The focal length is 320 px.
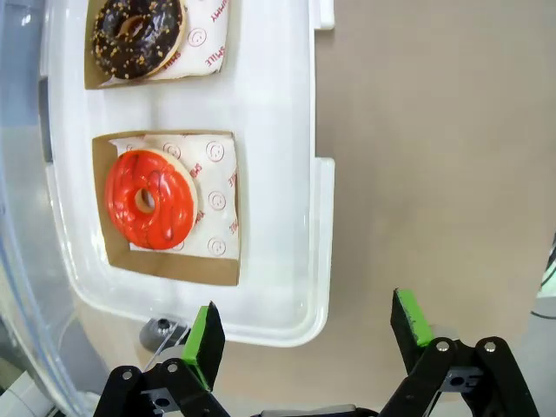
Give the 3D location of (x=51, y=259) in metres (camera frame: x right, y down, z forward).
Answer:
(-0.281, 0.058, 0.319)

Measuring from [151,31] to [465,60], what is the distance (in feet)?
0.860

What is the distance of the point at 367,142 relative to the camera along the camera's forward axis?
9.68 inches

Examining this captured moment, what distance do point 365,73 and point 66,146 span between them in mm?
309

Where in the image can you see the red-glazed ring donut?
[149,198]

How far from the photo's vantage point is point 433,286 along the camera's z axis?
273mm

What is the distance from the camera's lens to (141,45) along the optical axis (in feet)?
0.717

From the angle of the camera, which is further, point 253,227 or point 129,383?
point 253,227

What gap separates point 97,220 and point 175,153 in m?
0.130

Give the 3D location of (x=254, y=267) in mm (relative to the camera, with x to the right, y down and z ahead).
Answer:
(-20, 51, 290)

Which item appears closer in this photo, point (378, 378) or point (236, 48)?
point (236, 48)

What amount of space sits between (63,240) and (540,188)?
0.522m

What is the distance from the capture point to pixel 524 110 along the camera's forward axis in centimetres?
20.9

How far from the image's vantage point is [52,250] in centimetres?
31.7

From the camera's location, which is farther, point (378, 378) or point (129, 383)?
point (378, 378)

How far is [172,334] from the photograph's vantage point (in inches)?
10.91

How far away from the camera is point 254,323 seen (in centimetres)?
29.7

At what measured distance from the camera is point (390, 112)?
235 mm
